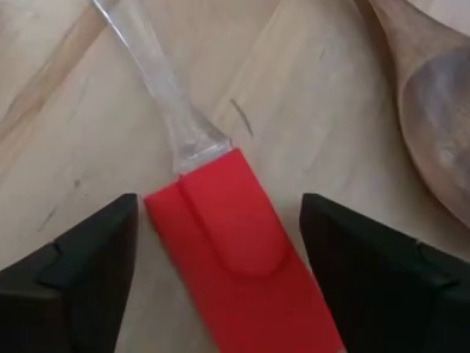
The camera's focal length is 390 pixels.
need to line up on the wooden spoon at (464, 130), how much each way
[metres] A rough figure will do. 0.07 m right, then 0.02 m up
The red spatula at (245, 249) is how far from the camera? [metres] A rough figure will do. 0.10 m
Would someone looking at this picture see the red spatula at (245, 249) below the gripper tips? yes
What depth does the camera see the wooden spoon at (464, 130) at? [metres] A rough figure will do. 0.11 m
